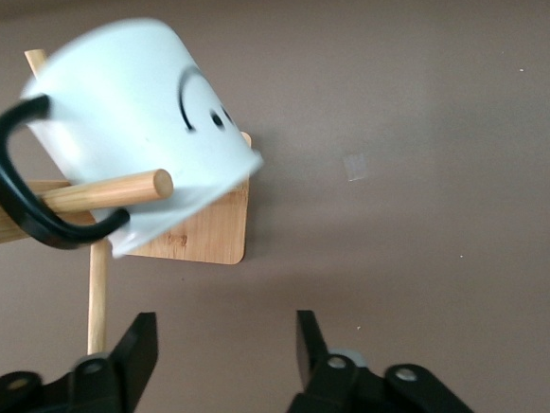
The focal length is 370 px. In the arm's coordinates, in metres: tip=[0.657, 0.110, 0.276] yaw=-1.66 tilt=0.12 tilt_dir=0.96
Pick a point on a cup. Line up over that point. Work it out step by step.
Cup: at (133, 110)
Going straight down, the gripper lands at: (267, 233)
Gap right in the image ~ -0.032 m
Gap up in the image ~ 0.096 m
Image right, in the arm's axes = (cos(yaw), sin(yaw)) = (cos(-1.66), sin(-1.66)) = (-0.089, -0.996)
Image up, in the arm's axes = (-sin(yaw), cos(yaw)) = (0.996, -0.089)
Move = gap right * image right + gap up * image up = -0.032 * (-0.089, -0.996) + 0.096 * (0.996, -0.089) = (0.098, 0.023) m
Goal = tip + move = (0.657, 0.110) + (0.098, 0.023) = (0.755, 0.133) m
Distance to move = sqrt(0.098**2 + 0.023**2) = 0.101 m
Lined up to begin with (within 0.02 m)? 0.101 >= 0.02, so no
